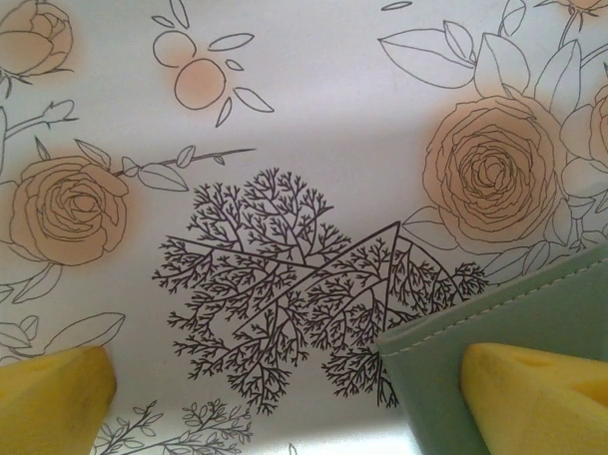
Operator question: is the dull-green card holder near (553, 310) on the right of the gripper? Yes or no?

Yes

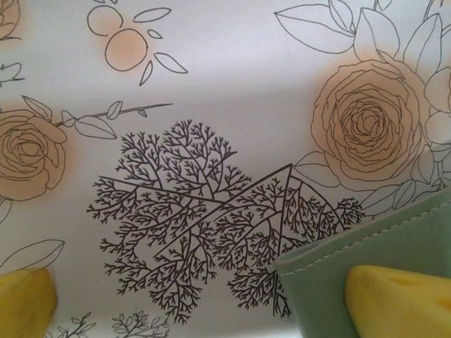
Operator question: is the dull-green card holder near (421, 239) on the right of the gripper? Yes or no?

Yes

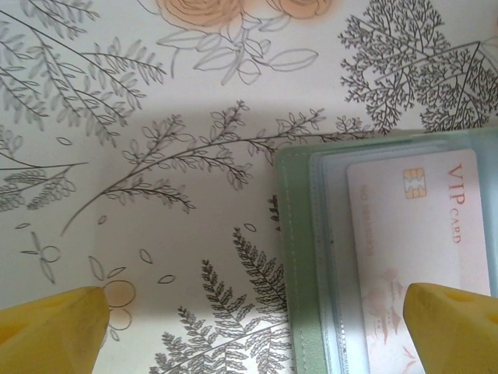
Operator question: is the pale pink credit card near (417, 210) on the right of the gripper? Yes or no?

Yes

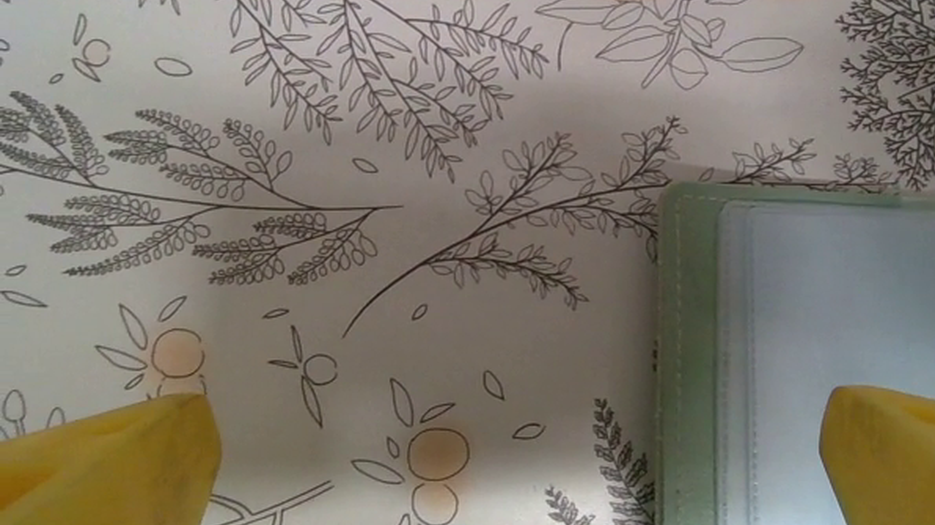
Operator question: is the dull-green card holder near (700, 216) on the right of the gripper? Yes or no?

Yes

